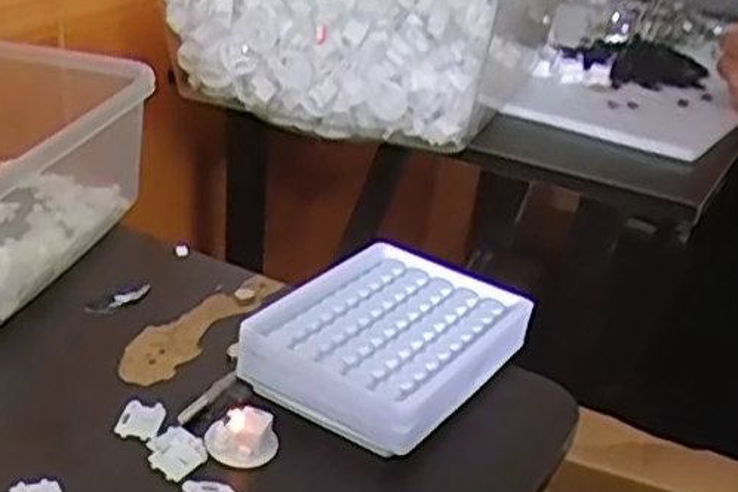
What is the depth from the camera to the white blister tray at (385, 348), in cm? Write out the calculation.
Edge pixels: (237, 377), (532, 302)
True size parallel to the image plane ≈ 15.5 cm
Apparent size = √((532 - 237)² + (377 - 302)²) = 304 px
Focal length ≈ 920 px
Distance = focal length · true size / apparent size = 920 · 15.5 / 304 = 46.9 cm
